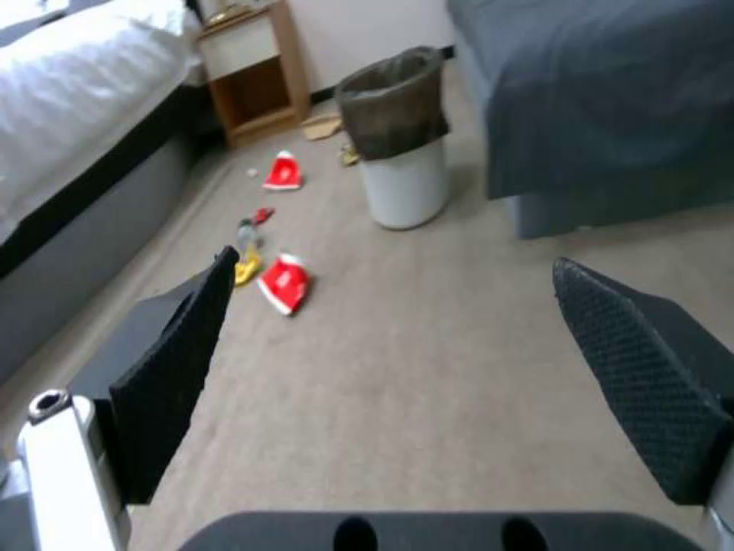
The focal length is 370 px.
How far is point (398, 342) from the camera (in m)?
0.655
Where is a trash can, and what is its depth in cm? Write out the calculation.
Pixel: (388, 102)
Opposite edges: (359, 153), (448, 127)
Size in the image = √((448 - 359)² + (153 - 127)²) = 93 px
True size ≈ 20.3 cm
Depth = focal length × true size / size in the image = 370 × 20.3 / 93 = 80.8 cm
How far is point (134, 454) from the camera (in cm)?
7.6
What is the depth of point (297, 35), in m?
1.922
